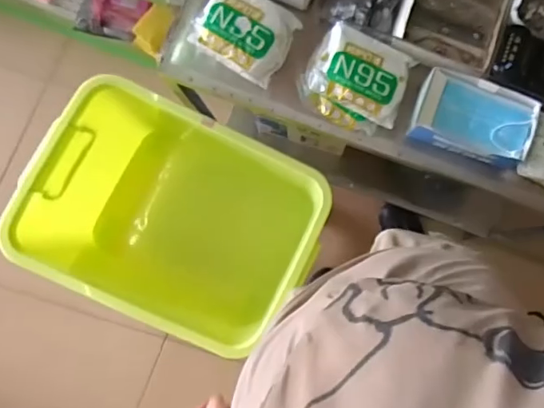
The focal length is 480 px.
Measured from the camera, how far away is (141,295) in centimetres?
135.5

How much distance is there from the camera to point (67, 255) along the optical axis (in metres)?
1.156

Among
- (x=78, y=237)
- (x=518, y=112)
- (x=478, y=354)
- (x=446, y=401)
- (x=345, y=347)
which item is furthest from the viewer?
(x=78, y=237)

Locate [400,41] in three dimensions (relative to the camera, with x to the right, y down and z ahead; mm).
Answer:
(203, -256, 724)

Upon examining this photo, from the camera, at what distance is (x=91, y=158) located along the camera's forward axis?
1.085m

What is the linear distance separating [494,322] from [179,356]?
4.301 feet

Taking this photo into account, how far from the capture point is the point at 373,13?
0.760 m

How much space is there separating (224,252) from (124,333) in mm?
706

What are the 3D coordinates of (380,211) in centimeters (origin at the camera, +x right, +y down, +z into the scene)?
(34.9, 2.3, 148.7)

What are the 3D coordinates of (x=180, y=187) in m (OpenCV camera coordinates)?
(-0.223, -0.045, 1.321)

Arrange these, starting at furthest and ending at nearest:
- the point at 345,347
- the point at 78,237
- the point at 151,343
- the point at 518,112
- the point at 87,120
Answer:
the point at 151,343 → the point at 78,237 → the point at 87,120 → the point at 518,112 → the point at 345,347

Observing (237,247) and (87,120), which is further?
(237,247)

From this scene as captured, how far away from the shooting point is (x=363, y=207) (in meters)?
1.492

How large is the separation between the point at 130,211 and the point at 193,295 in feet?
0.942

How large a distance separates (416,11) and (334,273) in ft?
1.439

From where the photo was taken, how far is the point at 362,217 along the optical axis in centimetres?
149.7

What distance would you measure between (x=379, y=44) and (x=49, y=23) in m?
1.215

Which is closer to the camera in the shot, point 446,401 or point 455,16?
point 446,401

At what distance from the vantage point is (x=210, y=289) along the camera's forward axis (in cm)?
137.0

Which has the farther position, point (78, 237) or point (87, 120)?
point (78, 237)

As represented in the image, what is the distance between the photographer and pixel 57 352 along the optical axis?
71.03 inches

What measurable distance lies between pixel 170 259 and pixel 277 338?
75.7 cm

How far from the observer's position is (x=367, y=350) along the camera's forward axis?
0.363 m
